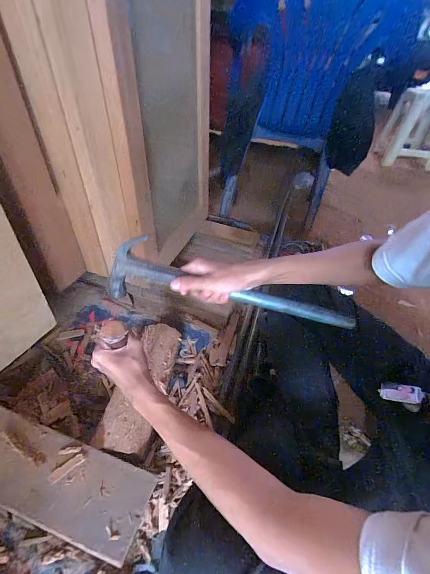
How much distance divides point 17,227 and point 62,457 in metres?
0.547

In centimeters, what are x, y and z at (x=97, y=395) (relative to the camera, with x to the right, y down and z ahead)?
(-27.2, 25.2, 63.7)

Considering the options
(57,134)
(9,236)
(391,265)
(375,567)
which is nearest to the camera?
(375,567)

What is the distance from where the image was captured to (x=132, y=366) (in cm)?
44.1

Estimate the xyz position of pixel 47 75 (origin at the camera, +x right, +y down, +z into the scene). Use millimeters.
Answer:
(-313, -395, 512)

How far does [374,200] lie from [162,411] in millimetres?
1103

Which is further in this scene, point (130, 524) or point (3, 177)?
point (3, 177)

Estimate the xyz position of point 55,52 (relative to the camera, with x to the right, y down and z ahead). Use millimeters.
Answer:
(-275, -405, 473)

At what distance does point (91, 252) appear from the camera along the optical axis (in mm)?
807

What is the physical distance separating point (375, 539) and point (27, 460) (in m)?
0.513

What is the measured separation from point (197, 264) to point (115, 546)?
43.1cm

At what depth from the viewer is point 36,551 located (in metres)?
0.427

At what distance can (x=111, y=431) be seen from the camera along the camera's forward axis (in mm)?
520

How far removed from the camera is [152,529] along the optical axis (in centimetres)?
45.1

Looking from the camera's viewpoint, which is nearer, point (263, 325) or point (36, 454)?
point (36, 454)

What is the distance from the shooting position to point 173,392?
63.7 centimetres

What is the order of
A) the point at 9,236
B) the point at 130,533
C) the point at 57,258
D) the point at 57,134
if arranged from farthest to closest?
1. the point at 57,258
2. the point at 57,134
3. the point at 9,236
4. the point at 130,533

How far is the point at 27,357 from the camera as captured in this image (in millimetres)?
669

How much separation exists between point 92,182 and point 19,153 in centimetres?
15.8

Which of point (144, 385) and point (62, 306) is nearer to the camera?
point (144, 385)

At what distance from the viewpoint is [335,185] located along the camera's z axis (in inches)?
39.25

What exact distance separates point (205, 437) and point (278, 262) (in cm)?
26.1

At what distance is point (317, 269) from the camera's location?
1.430ft
